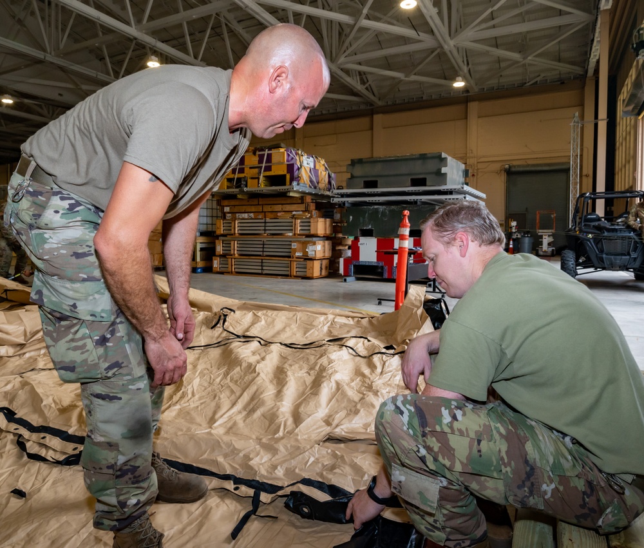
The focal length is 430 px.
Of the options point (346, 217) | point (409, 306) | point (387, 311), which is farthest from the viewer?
point (346, 217)

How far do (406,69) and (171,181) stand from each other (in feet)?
50.9

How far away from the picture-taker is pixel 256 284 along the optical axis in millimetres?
8258

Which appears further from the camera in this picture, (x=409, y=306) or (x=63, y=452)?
(x=409, y=306)

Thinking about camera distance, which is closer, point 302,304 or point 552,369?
point 552,369

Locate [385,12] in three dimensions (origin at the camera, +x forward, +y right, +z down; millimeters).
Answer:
(11797, 1732, -7139)

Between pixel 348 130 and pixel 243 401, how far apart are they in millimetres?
16313

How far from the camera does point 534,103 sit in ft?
48.6

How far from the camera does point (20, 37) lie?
11.3 meters

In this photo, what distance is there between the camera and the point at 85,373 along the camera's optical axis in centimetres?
127

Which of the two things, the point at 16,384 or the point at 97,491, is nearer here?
the point at 97,491

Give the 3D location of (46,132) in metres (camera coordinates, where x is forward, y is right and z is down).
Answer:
(1.33, -0.85, -0.44)

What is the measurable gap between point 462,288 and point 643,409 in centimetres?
60

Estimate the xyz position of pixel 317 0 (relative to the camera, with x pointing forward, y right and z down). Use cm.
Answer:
(1070, -10, -676)

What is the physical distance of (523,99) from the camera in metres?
14.9

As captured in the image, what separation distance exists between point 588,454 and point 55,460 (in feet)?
6.91

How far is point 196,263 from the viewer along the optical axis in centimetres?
1073

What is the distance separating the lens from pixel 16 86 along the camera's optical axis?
498 inches

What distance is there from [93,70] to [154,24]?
15.4 ft

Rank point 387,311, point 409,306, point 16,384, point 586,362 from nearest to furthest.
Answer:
point 586,362 < point 16,384 < point 409,306 < point 387,311

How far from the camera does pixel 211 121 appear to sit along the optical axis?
1.18 m

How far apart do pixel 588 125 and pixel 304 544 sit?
1625cm

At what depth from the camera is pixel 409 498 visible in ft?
4.09
